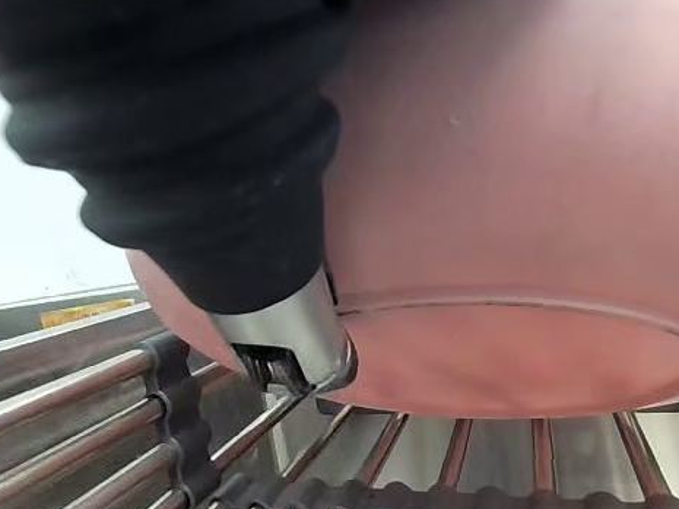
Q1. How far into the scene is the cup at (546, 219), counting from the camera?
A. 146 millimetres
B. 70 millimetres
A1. B

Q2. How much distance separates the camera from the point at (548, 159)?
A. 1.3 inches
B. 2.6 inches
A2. B

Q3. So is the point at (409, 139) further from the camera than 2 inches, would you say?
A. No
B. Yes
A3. B

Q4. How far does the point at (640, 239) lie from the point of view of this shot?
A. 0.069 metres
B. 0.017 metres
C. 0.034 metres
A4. A

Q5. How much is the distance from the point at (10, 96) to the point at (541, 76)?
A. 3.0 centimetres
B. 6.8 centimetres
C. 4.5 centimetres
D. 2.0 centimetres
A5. B

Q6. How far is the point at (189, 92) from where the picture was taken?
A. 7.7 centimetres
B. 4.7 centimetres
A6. B

